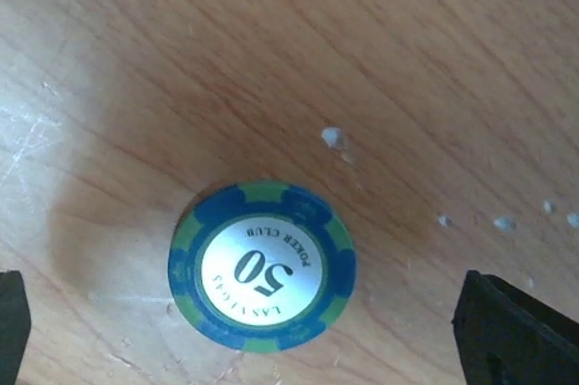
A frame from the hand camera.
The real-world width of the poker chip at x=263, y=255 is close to 0.04 metres.
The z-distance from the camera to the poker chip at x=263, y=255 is 0.11 metres.
